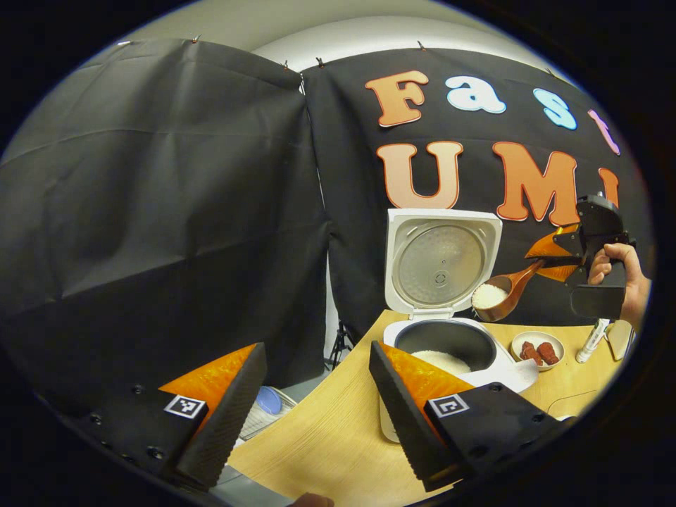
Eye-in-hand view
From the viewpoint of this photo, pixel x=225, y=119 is 54.2 centimetres away.
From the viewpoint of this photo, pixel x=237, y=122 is 58.5 centimetres away.
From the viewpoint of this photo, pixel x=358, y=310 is 111.1 centimetres away.
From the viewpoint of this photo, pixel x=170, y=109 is 37.2 centimetres away.
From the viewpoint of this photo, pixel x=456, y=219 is 37.1 centimetres away.
